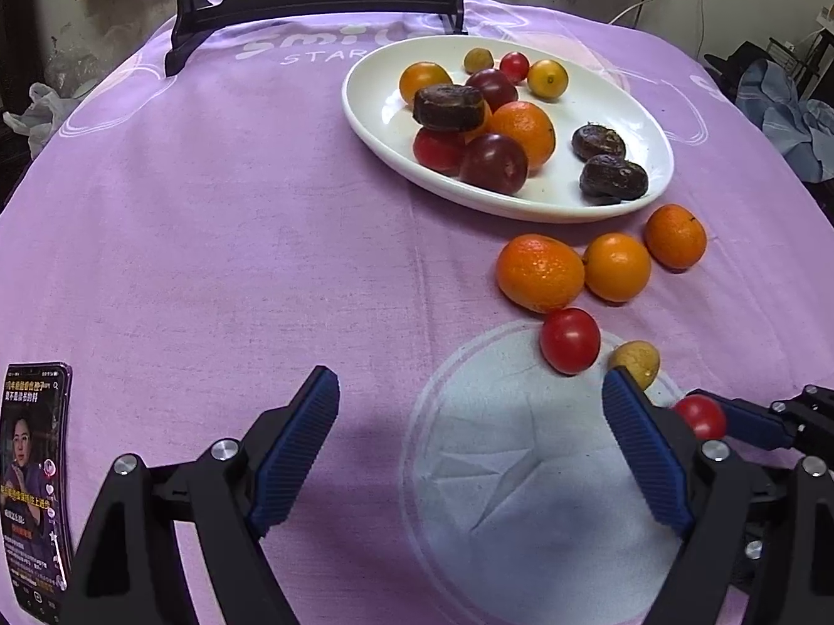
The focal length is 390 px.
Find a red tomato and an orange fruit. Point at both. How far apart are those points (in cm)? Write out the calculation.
Red tomato: at (570, 335), depth ≈ 16.7 cm
Orange fruit: at (539, 273), depth ≈ 17.1 cm
Difference in the image plane ≈ 3.1 cm
Depth difference = 17.1 - 16.7 = 0.4 cm
Straight-line distance = √(difference in the image plane² + depth difference²) = √(3.1² + 0.4²) = 3.1 cm
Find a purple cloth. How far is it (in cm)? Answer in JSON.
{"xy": [205, 239], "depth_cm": 18.5}
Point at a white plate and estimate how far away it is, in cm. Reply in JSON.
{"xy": [379, 117], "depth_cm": 26.0}
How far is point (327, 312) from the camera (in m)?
0.18
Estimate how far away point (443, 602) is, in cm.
10.8
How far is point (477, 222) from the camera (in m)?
0.22
